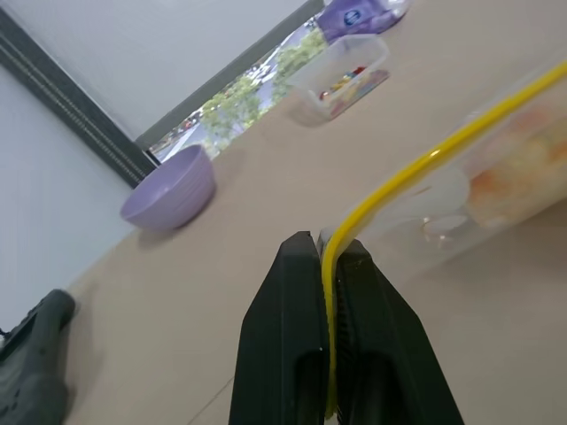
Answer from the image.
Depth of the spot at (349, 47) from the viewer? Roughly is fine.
Roughly 41 cm.
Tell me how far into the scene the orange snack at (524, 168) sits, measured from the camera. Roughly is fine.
Roughly 14 cm.
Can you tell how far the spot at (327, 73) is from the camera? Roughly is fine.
Roughly 43 cm.
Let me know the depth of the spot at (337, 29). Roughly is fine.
Roughly 48 cm.
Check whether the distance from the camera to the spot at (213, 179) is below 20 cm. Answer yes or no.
No.
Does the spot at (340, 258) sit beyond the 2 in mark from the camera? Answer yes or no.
Yes.
